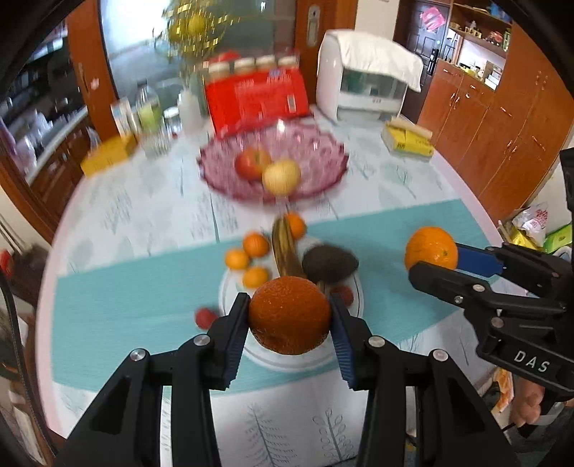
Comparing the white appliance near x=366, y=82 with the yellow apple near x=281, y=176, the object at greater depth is the white appliance.
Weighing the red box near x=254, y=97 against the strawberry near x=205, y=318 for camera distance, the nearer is the strawberry.
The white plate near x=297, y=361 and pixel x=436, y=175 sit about 0.57 m from each other.
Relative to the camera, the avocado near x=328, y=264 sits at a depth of 0.28 m.
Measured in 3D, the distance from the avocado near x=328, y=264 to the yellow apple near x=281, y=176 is 0.17 m.
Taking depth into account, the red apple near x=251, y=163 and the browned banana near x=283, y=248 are 0.18 m apart.
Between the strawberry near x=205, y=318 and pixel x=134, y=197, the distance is 0.34 m.
